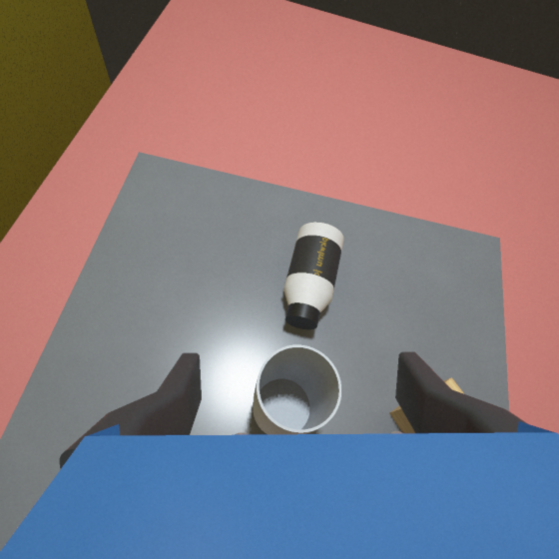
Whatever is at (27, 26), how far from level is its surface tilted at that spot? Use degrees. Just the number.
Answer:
90
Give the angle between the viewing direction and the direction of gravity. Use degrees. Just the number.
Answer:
26
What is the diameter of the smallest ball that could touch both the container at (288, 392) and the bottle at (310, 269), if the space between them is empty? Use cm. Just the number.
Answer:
4
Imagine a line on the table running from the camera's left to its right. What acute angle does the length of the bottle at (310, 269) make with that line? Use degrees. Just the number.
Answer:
76
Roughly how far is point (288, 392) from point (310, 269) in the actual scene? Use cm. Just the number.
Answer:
11
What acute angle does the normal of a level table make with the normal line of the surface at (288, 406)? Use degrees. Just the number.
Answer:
0
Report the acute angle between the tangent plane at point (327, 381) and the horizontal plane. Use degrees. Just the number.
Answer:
89
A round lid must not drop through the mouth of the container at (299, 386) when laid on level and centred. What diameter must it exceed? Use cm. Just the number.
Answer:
5
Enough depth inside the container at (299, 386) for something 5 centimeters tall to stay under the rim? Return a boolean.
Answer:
True
